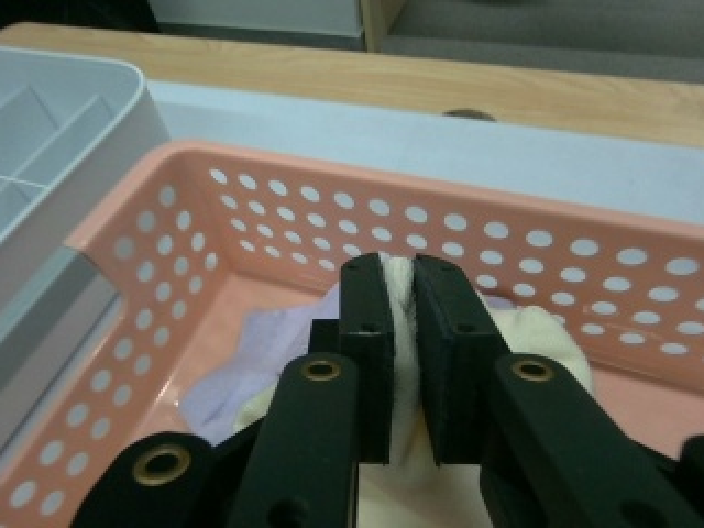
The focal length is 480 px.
<question>the depth at the surface at x=172, y=377, in millimeters?</question>
<answer>227 mm</answer>
<question>Is the surface at x=359, y=245 or the surface at x=284, y=36 the nearer one?</question>
<answer>The surface at x=359, y=245</answer>
<question>I need to know which is nearer the camera, the surface at x=5, y=144 or the surface at x=568, y=322.</question>
<answer>The surface at x=568, y=322</answer>
